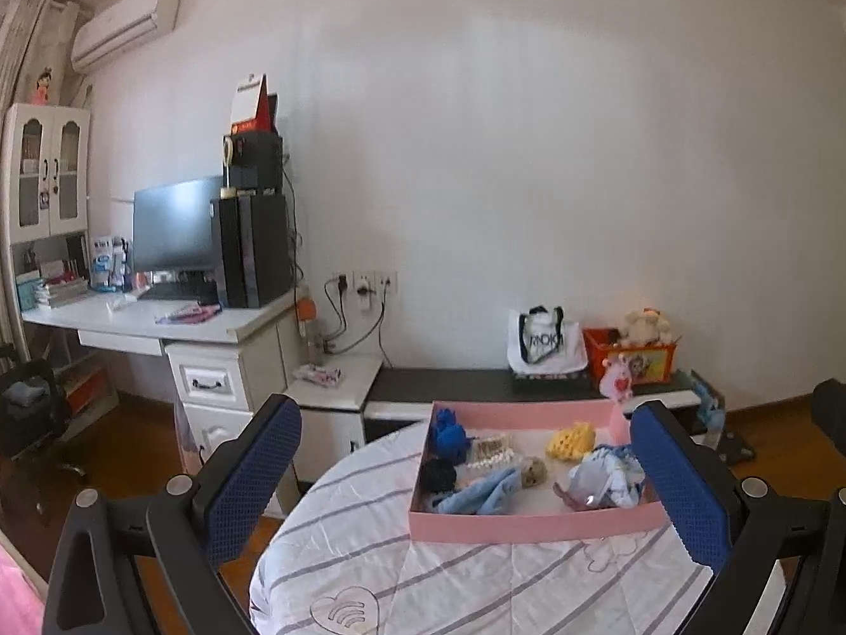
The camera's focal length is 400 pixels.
distance camera the pink tray
(Unit: millimeters) Answer in JSON.
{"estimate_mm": 368}
Along the viewing direction, how far away is the white tote bag? (Unit: millimeters) Answer in JSON.
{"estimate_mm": 1422}
Give the depth of the light blue plush @ [485, 495] relative to the camera. (Unit: millimeters) Answer in JSON.
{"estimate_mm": 392}
